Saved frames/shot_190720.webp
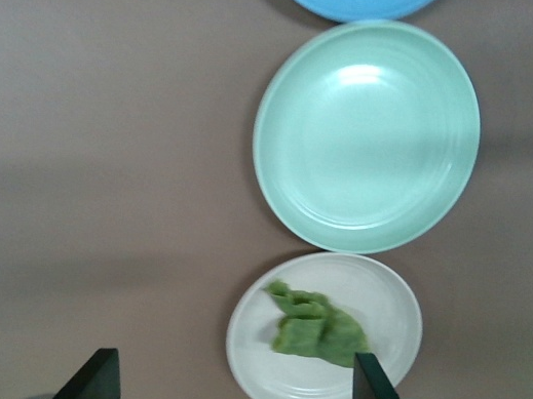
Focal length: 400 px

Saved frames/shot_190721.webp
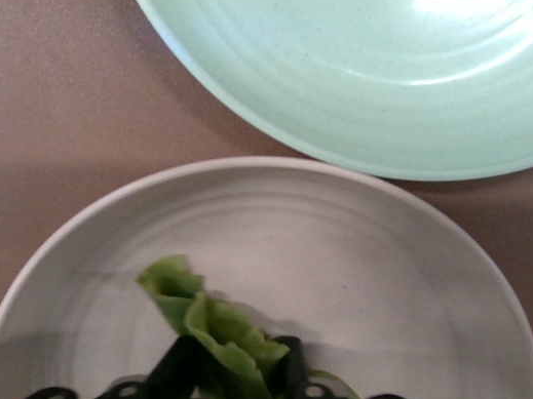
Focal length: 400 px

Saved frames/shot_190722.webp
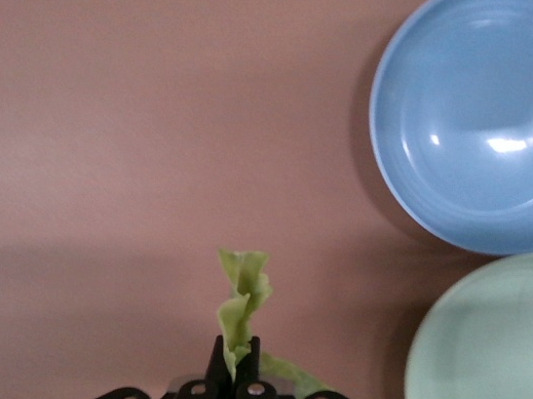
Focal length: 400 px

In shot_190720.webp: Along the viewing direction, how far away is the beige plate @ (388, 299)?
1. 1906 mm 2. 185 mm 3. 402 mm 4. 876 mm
3.

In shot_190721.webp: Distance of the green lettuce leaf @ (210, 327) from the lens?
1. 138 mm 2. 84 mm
1.

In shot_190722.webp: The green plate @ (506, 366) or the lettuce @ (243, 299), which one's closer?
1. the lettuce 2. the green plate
1.

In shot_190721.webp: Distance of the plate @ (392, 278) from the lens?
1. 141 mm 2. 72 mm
1.

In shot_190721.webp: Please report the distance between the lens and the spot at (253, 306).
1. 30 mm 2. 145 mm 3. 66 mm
2.

